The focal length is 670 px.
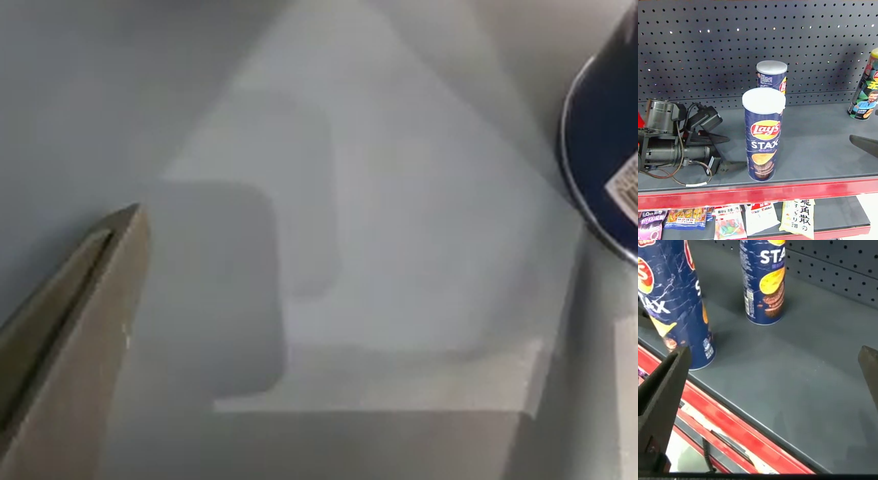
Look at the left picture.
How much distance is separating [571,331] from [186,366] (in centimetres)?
7.6

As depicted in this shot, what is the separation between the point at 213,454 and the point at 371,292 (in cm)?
4.3

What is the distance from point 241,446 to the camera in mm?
123

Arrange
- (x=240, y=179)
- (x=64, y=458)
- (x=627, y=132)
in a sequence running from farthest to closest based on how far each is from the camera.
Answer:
(x=240, y=179)
(x=627, y=132)
(x=64, y=458)

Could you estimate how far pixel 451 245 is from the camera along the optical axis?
0.136 meters

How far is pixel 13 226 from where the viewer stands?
0.457ft

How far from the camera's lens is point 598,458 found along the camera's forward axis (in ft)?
0.397

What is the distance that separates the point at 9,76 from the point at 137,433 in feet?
0.275

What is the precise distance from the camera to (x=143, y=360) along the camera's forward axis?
5.09 inches

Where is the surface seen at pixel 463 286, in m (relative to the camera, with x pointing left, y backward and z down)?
(-0.029, -0.133, 0.009)

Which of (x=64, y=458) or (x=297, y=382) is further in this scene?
(x=297, y=382)

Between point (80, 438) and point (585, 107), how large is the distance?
111 mm

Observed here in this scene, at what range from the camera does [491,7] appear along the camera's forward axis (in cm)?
15.6

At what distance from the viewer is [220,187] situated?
0.465 ft

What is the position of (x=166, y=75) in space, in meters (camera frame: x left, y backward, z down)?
(0.033, -0.151, -0.036)

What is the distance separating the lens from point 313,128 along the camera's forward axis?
0.146 m

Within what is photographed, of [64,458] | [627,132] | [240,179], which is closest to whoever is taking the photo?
[64,458]

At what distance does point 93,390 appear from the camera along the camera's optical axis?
0.320 feet

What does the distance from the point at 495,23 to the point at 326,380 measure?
0.298 ft

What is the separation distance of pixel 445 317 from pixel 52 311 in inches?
2.82

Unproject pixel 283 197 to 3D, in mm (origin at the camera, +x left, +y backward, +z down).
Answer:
(7, -140, -9)

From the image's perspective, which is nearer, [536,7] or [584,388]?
[584,388]

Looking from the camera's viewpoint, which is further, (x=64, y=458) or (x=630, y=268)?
(x=630, y=268)
